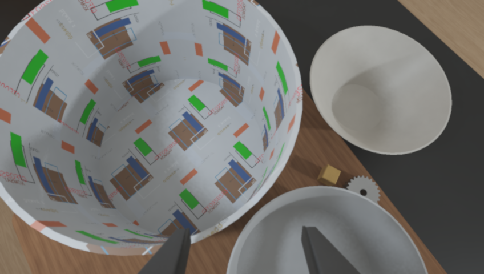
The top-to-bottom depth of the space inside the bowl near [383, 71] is 0.062 metres.
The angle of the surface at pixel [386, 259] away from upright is 8 deg.
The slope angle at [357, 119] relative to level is 0 deg.
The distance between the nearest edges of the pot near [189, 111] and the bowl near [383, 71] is 0.051 metres.
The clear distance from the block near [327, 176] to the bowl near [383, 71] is 0.039 metres.
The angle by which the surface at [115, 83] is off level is 89 deg.
